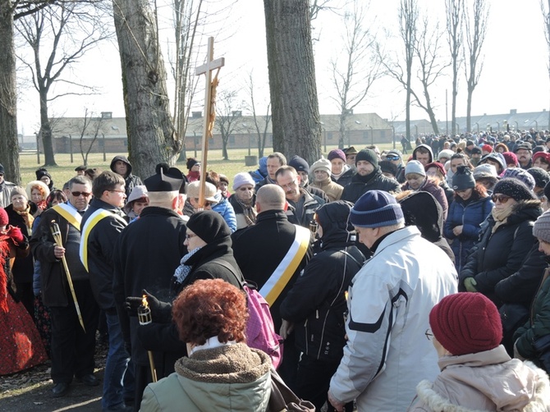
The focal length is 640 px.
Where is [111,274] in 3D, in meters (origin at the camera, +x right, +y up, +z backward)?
(-1.45, -0.61, -5.64)

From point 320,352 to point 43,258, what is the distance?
130 inches

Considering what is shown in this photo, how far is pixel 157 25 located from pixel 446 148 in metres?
16.0

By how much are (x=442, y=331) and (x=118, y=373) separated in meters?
3.84

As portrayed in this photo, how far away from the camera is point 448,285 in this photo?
11.6 feet

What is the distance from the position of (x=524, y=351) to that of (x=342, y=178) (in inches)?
237

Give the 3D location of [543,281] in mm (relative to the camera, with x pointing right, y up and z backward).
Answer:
(1799, -504, -4293)

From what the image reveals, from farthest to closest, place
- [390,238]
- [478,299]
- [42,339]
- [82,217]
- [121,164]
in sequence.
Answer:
1. [121,164]
2. [42,339]
3. [82,217]
4. [390,238]
5. [478,299]

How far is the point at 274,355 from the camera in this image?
377 centimetres

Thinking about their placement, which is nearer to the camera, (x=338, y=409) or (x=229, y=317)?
(x=229, y=317)

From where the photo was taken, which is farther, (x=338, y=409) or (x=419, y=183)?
(x=419, y=183)

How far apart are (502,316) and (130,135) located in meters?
5.67

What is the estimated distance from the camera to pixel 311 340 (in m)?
4.32

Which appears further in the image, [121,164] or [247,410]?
[121,164]

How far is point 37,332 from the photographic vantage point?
279 inches

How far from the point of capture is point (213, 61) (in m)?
5.53

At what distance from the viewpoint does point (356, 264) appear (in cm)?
421

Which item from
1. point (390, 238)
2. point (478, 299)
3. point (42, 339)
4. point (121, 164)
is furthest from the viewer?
point (121, 164)

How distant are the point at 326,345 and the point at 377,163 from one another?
427 cm

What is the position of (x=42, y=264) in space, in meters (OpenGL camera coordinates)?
(-2.34, -0.59, -6.42)

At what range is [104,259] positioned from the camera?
5602 mm

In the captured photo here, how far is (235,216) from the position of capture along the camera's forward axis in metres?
7.04

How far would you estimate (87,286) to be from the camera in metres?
6.44
